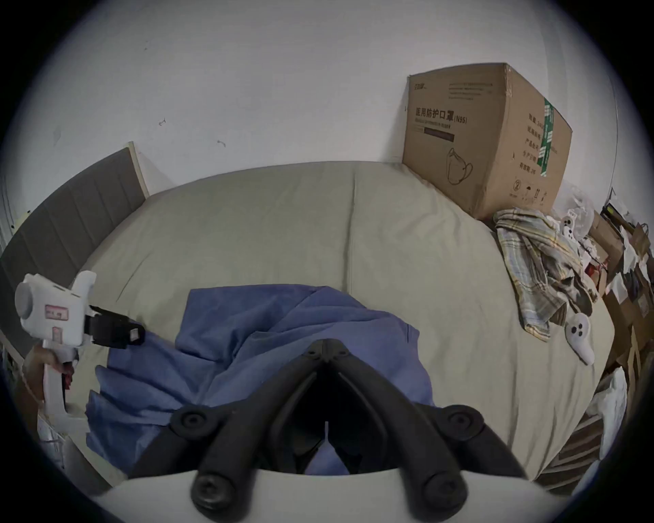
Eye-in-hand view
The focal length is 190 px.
1. camera to the point at (455, 147) distance pls
[1] 79.5 centimetres [2] 29.3 centimetres [3] 130.9 centimetres [4] 48.3 centimetres
[4] 48.3 centimetres
2. Based on this photo, what's the distance between the point at (247, 259) and the point at (389, 285)?
[1] 24.3 centimetres [2] 6.5 centimetres [3] 12.5 centimetres
[1] 24.3 centimetres
3. What's the z-distance of the point at (389, 285) from the camera?
[1] 44.9 centimetres [2] 27.8 centimetres
[2] 27.8 centimetres
4. Estimate depth: the point at (366, 250).
[1] 83.3 centimetres [2] 53.2 centimetres [3] 21.7 centimetres [4] 34.0 centimetres
[4] 34.0 centimetres
5. Please determine how far apart the point at (216, 270) and the point at (366, 250) are.
[1] 27.0 centimetres [2] 14.8 centimetres
[1] 27.0 centimetres
6. What distance separates the point at (157, 285) from the point at (455, 147)?
[1] 135.1 centimetres [2] 89.8 centimetres
[2] 89.8 centimetres
7. How far away does the point at (157, 285) sit from the point where this was shot?
[1] 5.9 centimetres [2] 27.9 centimetres [3] 12.8 centimetres
[2] 27.9 centimetres
